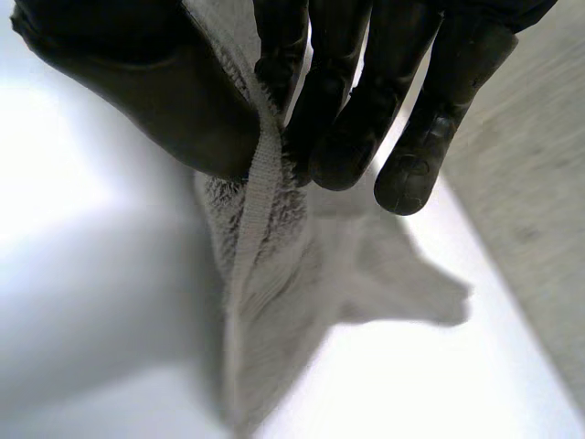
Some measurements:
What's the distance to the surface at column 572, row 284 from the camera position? around 550 millimeters
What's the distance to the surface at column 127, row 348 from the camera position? around 177 millimeters
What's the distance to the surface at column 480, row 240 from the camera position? around 637 millimeters
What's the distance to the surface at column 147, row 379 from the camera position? around 177 millimeters
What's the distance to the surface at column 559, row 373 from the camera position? around 562 millimeters
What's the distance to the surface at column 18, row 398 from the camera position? around 145 millimeters
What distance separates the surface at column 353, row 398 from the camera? around 255 millimeters
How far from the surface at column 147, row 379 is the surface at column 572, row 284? around 630 millimeters
